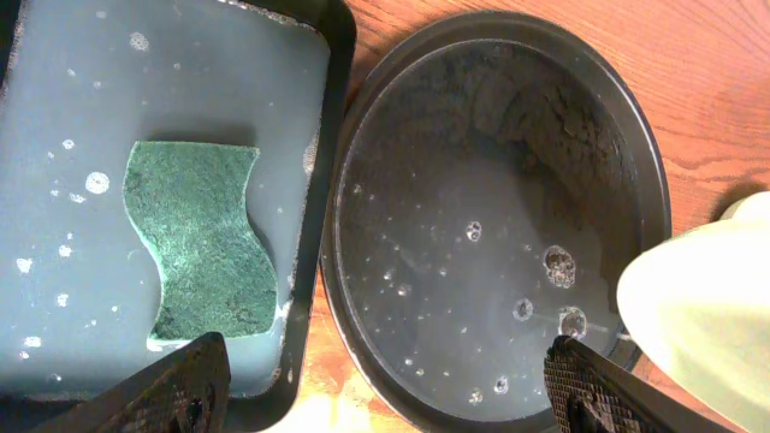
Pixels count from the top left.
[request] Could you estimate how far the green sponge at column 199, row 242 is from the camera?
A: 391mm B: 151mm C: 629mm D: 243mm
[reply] D: 243mm
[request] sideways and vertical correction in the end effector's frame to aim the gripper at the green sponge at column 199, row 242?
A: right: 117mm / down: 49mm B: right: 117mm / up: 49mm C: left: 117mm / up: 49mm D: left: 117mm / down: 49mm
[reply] D: left: 117mm / down: 49mm
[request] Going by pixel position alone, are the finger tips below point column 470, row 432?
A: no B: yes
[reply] A: no
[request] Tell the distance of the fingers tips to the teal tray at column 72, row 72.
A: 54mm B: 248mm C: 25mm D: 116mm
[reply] B: 248mm
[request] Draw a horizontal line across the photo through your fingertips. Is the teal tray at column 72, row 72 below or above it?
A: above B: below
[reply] A: above
